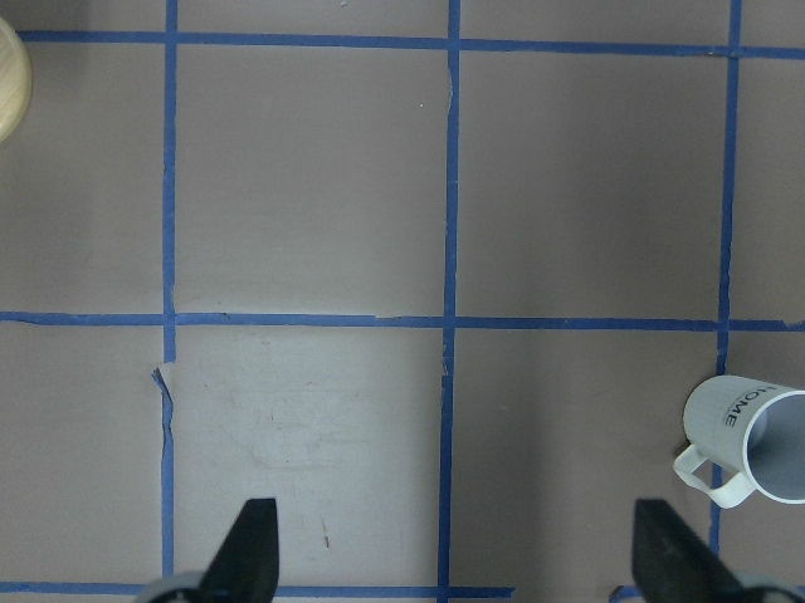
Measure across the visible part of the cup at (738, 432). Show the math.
Actual size ≈ 10.1 cm
Endpoints: (738, 377), (738, 503)
Apparent size = 503 − 377 = 126 px
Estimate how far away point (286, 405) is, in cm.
50.6
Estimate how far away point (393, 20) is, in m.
0.497
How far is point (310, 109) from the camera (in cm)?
49.8
